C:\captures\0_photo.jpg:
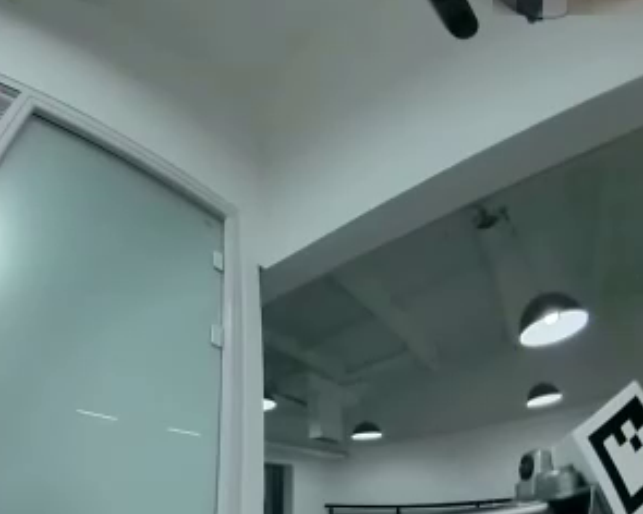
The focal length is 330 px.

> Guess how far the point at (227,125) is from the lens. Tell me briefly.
Around 1.82 m.
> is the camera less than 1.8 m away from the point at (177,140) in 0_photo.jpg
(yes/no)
yes
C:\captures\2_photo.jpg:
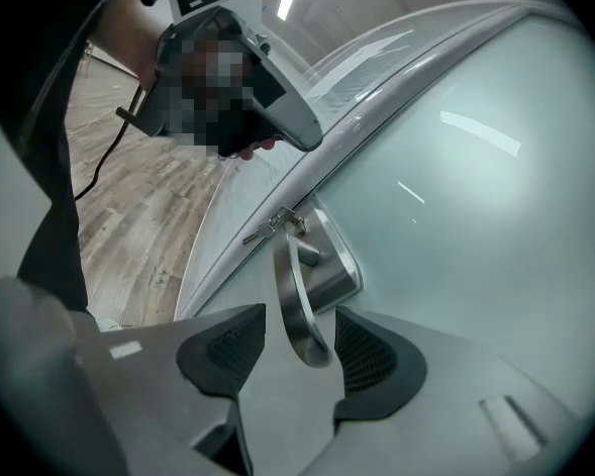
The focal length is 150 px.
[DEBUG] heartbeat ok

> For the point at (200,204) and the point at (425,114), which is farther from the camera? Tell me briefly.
The point at (200,204), I'd say.
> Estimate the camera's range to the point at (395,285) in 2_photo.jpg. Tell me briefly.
Roughly 0.11 m from the viewpoint.
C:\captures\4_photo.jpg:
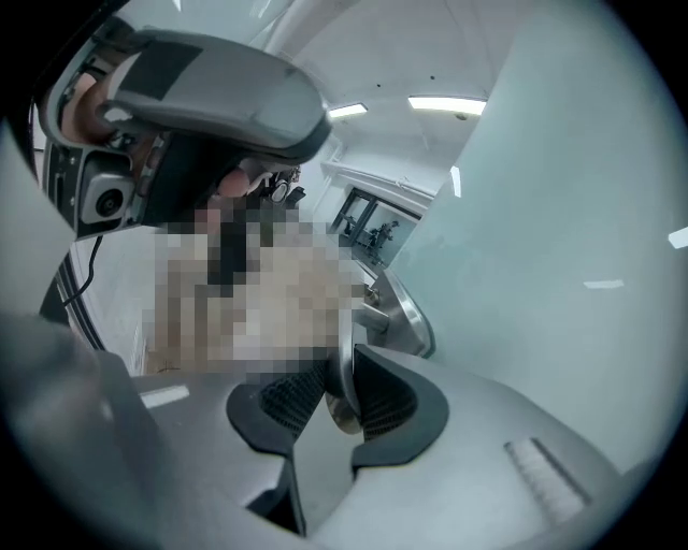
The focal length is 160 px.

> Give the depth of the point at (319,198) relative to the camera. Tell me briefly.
The depth is 4.50 m.
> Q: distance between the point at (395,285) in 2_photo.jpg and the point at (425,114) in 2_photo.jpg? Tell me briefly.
0.23 m or so.
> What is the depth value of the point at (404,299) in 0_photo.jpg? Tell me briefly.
Estimated at 4.04 m.
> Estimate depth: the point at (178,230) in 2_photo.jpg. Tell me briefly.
Somewhere near 1.22 m.
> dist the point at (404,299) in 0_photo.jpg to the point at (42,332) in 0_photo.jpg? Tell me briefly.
Approximately 3.84 m.
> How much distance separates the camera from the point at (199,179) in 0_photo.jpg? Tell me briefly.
The camera is 1.32 m from the point at (199,179) in 0_photo.jpg.
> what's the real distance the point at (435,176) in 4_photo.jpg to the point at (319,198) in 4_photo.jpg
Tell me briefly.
About 3.15 m apart.
